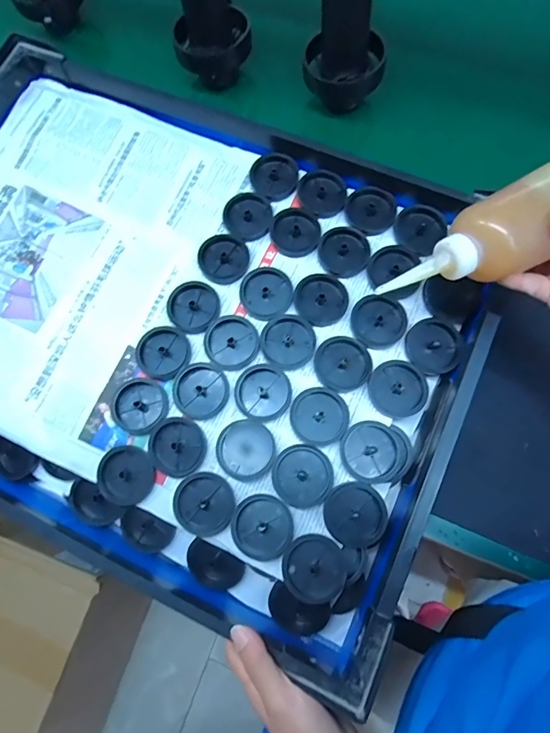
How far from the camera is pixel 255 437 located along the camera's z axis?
40.1 centimetres

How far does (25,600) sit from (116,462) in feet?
1.735

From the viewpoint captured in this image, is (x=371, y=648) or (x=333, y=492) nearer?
(x=371, y=648)

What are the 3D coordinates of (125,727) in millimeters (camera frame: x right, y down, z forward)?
(-383, 926, 1108)

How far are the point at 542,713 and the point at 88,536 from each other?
34.3 centimetres

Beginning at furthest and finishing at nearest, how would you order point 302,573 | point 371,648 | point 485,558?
1. point 485,558
2. point 302,573
3. point 371,648

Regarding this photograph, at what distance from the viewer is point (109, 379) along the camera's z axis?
430 mm

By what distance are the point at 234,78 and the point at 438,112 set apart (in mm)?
294

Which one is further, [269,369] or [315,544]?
[269,369]

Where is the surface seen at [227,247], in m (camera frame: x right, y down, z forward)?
(-0.050, -0.125, 0.453)

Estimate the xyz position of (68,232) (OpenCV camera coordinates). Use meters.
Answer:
(-0.226, -0.146, 0.471)

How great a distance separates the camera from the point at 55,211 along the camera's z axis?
18.63 inches

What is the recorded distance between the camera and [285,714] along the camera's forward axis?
29.6 centimetres

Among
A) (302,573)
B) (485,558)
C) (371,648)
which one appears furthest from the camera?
(485,558)

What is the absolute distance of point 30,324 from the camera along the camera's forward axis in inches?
17.52

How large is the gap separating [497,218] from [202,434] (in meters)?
0.297

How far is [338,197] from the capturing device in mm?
468

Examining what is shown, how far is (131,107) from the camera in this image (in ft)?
1.613

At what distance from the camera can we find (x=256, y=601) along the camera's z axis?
1.301ft

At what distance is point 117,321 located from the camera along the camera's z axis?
0.442m

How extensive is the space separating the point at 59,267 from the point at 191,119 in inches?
8.59

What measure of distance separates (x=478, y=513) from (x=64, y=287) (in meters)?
0.479
